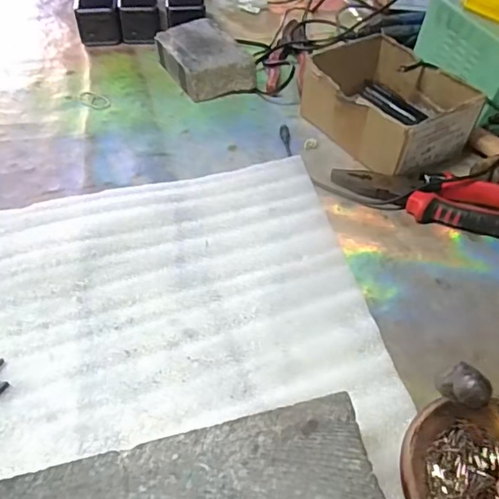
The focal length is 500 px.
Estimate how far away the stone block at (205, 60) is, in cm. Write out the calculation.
Edges: (164, 69), (246, 51)
True size: about 10.6 cm
Size in the image = sqrt((246 - 164)^2 + (69 - 51)^2) = 84 px
Depth = focal length * true size / size in the image = 500 * 10.6 / 84 = 63.1 cm
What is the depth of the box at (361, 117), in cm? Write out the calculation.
Edges: (308, 59), (461, 151)
True size: about 19.3 cm
Size in the image = sqrt((461 - 308)^2 + (151 - 59)^2) = 179 px
Depth = focal length * true size / size in the image = 500 * 19.3 / 179 = 53.9 cm
